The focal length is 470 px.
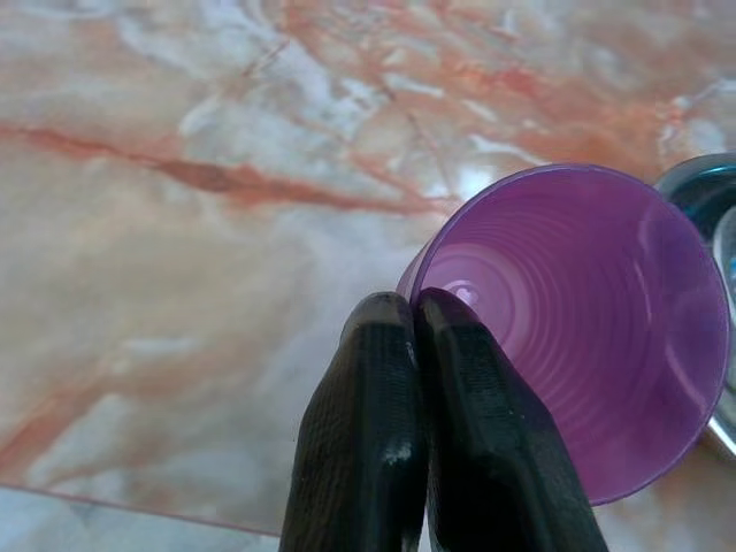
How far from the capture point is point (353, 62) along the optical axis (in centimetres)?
25.9

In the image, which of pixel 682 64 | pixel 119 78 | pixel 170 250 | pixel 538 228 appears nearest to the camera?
pixel 538 228

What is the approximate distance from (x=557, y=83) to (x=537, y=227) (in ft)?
0.62

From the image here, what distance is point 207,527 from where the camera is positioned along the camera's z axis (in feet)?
0.49

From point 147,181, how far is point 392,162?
0.11 meters

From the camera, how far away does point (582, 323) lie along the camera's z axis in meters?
0.15

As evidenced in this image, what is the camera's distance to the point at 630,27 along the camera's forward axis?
333 millimetres

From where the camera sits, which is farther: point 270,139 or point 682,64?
point 682,64

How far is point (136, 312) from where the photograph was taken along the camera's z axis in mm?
174

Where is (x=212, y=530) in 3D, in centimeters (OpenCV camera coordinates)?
(-5.1, 8.2, 15.0)

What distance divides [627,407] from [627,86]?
254 mm

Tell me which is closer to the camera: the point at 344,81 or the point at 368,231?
the point at 368,231

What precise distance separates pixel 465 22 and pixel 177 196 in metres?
0.21

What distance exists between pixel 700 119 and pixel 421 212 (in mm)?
215

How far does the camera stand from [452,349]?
6.9 cm

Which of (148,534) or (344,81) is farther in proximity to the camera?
(344,81)

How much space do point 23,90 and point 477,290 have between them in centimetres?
21.8

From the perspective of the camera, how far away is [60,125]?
0.673 ft

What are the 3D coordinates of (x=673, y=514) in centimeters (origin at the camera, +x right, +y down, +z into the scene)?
(11.4, 9.1, 17.7)

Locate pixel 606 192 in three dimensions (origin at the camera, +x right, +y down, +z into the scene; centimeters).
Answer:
(5.7, -2.0, 11.3)

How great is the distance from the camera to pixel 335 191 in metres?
0.22

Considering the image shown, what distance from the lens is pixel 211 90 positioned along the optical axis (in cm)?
23.0

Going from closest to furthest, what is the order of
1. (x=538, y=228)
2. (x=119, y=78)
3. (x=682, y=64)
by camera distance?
(x=538, y=228) → (x=119, y=78) → (x=682, y=64)
